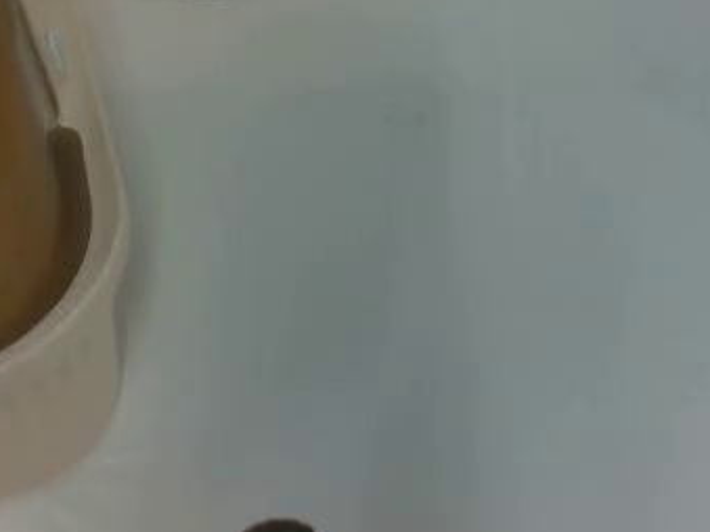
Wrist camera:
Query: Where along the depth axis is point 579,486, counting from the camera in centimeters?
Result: 54.6 centimeters.
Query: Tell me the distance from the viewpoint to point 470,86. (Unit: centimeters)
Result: 67.0 centimeters.
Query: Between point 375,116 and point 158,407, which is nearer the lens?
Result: Point 158,407.
